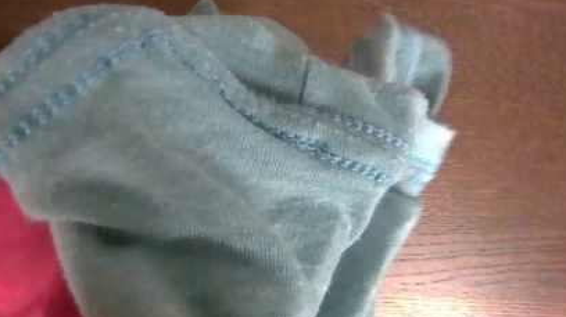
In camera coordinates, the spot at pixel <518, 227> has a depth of 30.2 cm.
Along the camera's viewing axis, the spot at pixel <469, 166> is 28.7 cm out.
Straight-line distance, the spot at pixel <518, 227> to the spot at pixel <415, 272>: 7.2 cm.
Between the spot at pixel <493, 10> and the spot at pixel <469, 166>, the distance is 9.1 cm.
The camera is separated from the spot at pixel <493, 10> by 27.4 cm.
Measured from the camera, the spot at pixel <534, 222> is 30.4 cm away.
